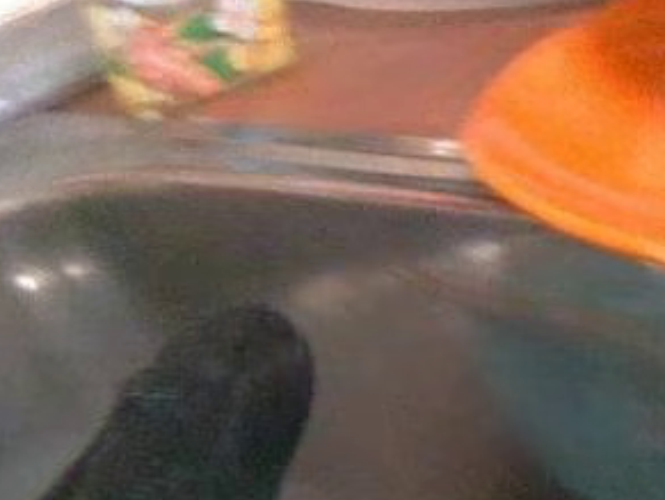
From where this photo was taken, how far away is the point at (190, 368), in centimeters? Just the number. 8.5
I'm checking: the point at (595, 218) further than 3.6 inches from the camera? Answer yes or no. Yes
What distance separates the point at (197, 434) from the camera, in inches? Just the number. 2.9
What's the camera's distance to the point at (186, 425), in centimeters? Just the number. 7.6
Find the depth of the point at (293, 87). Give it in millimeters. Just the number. 367
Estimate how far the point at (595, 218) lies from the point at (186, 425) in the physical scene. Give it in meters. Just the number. 0.102
